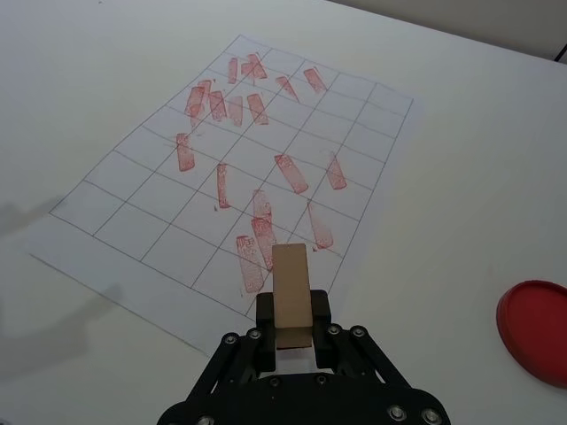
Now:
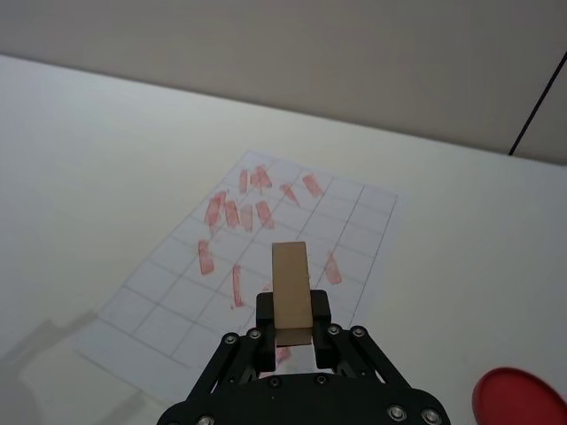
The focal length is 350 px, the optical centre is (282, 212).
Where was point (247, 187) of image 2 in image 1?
[237, 77]
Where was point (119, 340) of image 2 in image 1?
[78, 240]
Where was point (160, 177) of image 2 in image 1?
[131, 60]
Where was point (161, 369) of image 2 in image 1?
[129, 273]
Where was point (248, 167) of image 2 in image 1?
[239, 55]
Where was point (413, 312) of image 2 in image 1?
[426, 224]
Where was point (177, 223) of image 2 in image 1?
[151, 113]
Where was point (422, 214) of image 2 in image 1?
[441, 119]
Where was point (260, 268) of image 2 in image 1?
[251, 167]
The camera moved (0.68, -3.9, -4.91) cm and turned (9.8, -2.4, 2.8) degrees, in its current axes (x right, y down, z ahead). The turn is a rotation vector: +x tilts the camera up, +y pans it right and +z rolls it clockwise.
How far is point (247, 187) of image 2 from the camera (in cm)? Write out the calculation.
Match in image 1: (237, 77)
Lens distortion: small
Without the rotation = (237, 77) rotated by (-9.8, 2.4, -2.8) degrees = (249, 144)
Parallax in y = 144 − 187 = -43 px
Pixels from centre = 144 − 212 = -68 px
Depth = (focal length × move down − pixels from centre × move ahead) / parallax = (350 × (-3.9) − (-68) × (-4.91)) / (-43) = (-1365 − 333.88) / (-43) = -1698.88 / (-43) = 39.5 cm
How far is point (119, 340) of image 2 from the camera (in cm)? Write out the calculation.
Match in image 1: (78, 240)
Lens distortion: small
Without the rotation = (78, 240) rotated by (-9.8, 2.4, -2.8) degrees = (94, 310)
Parallax in y = 310 − 340 = -30 px
Pixels from centre = 310 − 212 = 98 px
Depth = (focal length × move down − pixels from centre × move ahead) / parallax = (350 × (-3.9) − 98 × (-4.91)) / (-30) = (-1365 − (-481.18)) / (-30) = -883.82 / (-30) = 29.5 cm
